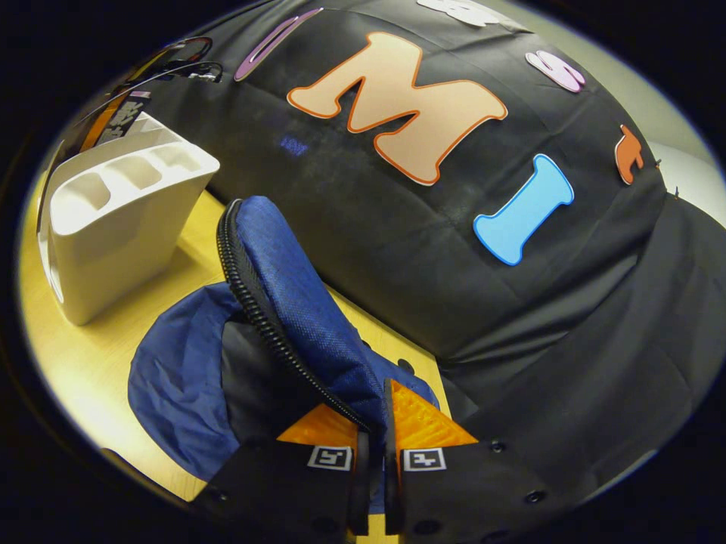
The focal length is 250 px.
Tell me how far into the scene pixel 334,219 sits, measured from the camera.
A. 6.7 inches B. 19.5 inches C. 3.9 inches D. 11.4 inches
B. 19.5 inches
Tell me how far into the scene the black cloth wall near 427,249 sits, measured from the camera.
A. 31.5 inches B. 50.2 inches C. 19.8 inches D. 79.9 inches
C. 19.8 inches
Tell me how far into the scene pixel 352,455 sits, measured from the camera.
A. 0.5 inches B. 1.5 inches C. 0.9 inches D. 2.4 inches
D. 2.4 inches
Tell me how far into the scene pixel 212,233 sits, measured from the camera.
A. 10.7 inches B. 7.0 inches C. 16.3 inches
C. 16.3 inches
